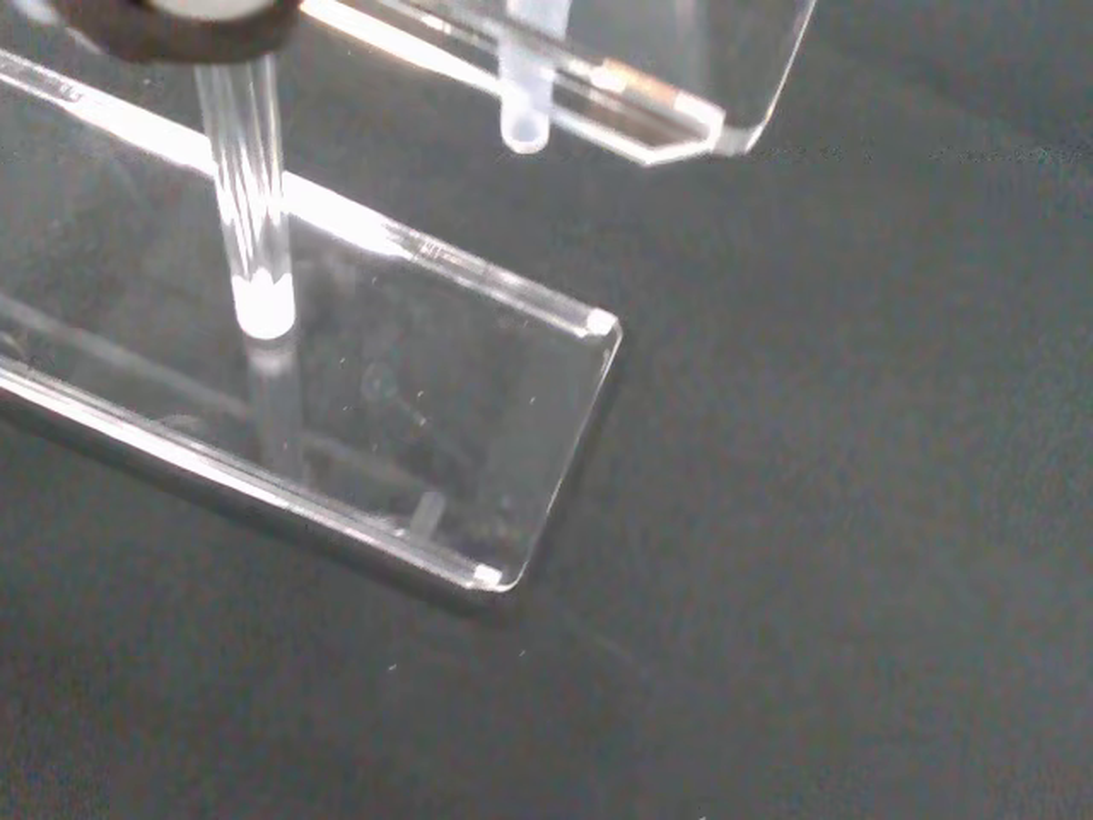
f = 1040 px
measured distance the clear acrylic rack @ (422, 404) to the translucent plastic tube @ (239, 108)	113 mm
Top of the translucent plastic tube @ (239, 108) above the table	111 mm
